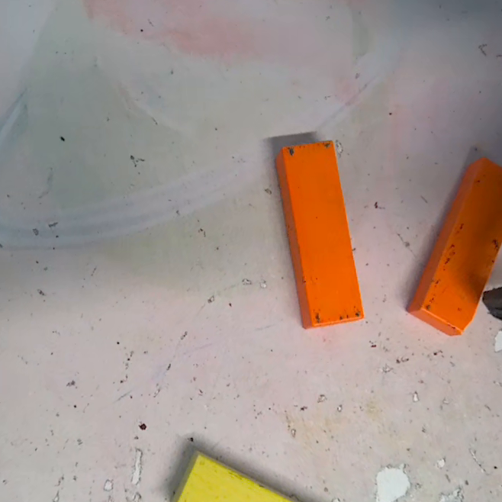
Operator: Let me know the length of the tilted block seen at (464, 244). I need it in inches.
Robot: Maybe 3.6 inches.
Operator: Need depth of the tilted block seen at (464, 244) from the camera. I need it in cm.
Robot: Looks like 27.1 centimeters.
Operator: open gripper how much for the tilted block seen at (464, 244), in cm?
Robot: I'd estimate 3.3 centimeters.
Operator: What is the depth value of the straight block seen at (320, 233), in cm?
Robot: About 26.2 centimeters from the camera.
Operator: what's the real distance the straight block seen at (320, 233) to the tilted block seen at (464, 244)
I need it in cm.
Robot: roughly 7.9 centimeters
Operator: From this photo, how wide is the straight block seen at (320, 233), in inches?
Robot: Approximately 1.3 inches.
